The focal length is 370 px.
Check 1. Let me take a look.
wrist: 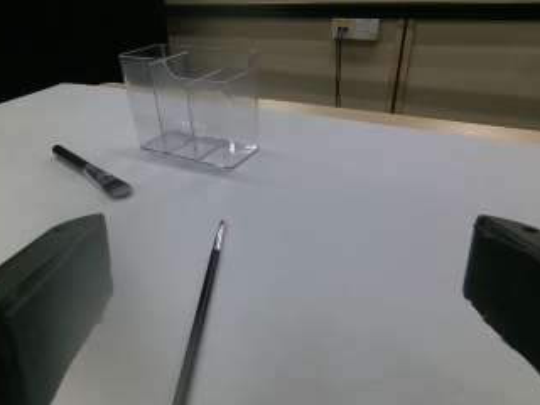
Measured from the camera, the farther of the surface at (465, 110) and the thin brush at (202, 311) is the surface at (465, 110).
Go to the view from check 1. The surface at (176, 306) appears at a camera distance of 21.4 centimetres.
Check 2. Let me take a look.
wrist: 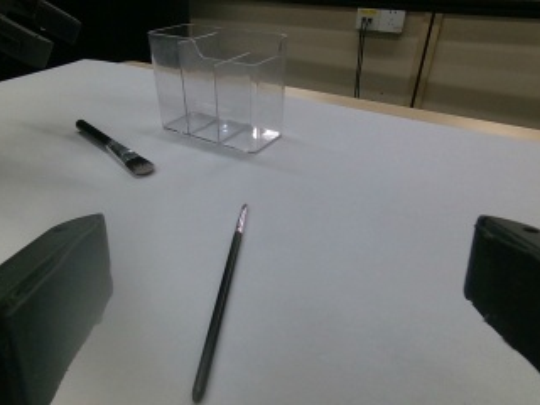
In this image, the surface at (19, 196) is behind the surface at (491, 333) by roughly 9.5 centimetres.
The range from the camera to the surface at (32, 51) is 26.5 centimetres.
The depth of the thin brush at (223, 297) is 20.3 centimetres.
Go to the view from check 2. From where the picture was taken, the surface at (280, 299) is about 20.8 centimetres away.
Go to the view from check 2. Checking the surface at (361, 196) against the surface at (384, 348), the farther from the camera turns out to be the surface at (361, 196).
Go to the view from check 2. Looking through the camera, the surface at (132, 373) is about 16.9 centimetres away.
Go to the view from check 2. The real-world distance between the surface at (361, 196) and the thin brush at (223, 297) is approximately 14.7 centimetres.
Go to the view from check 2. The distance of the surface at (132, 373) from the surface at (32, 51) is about 24.4 centimetres.
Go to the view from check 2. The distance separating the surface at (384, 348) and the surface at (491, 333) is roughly 5.9 centimetres.
